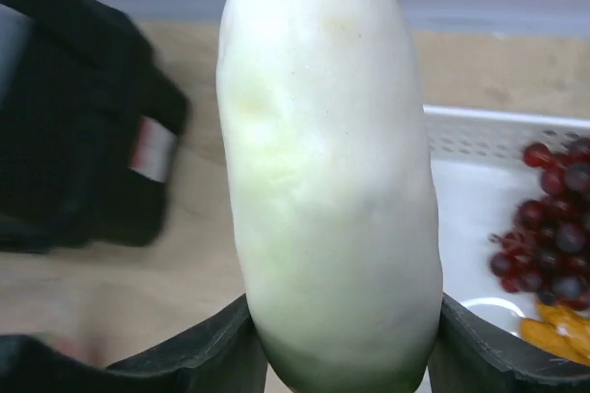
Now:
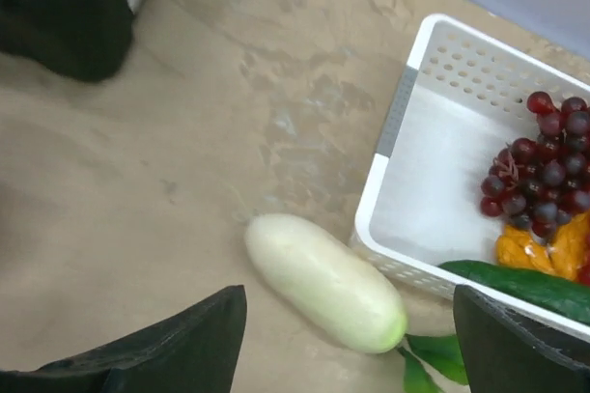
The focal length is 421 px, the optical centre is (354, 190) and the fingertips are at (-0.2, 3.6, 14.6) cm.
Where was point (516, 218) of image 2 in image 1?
[541, 293]
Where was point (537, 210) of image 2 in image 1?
[555, 288]
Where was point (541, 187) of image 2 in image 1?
[558, 257]
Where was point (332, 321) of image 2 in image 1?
out of view
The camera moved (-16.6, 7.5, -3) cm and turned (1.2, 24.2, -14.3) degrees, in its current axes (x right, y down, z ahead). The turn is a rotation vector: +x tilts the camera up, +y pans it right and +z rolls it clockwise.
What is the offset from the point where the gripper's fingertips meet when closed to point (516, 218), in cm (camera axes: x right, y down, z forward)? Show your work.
Match in image 1: (541, 293)
Lens distortion: small
Corrected for the turn = (541, 293) rotated by (-1.2, -24.2, 14.3) degrees = (325, 313)
Disparity in x = 325 − 516 = -191 px
Pixels from centre = 325 − 354 = -29 px
Depth = (focal length × move right − pixels from centre × move ahead) ÷ disparity = (421 × (-16.6) − (-29) × (-3)) ÷ (-191) = (-6988.6 − 87) ÷ (-191) = -7075.6 ÷ (-191) = 37.0 cm
Right of the camera = (x − centre x) × depth ÷ focal length = (516 − 354) × 37.0 ÷ 421 = 14.2 cm
Down from the camera = (y − centre y) × depth ÷ focal length = (218 − 190) × 37.0 ÷ 421 = 2.5 cm
Offset = (right, down, depth) − fingertips = (14.2, 2.5, 37.0) − (-0.2, 3.6, 14.6) = (14.4, -1.1, 22.4) cm
Would closing now pinch that exact spot? no
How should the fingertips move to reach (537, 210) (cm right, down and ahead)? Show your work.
Match in image 1: (555, 288)
Lens distortion: small
Corrected for the turn = (555, 288) rotated by (-1.2, -24.2, 14.3) degrees = (338, 310)
Disparity in x = 338 − 537 = -199 px
Pixels from centre = 338 − 354 = -16 px
Depth = (focal length × move right − pixels from centre × move ahead) ÷ disparity = (421 × (-16.6) − (-16) × (-3)) ÷ (-199) = (-6988.6 − 48) ÷ (-199) = -7036.6 ÷ (-199) = 35.4 cm
Right of the camera = (x − centre x) × depth ÷ focal length = (537 − 354) × 35.4 ÷ 421 = 15.4 cm
Down from the camera = (y − centre y) × depth ÷ focal length = (210 − 190) × 35.4 ÷ 421 = 1.7 cm
Offset = (right, down, depth) − fingertips = (15.4, 1.7, 35.4) − (-0.2, 3.6, 14.6) = (15.6, -1.9, 20.8) cm
Would closing now pinch that exact spot? no
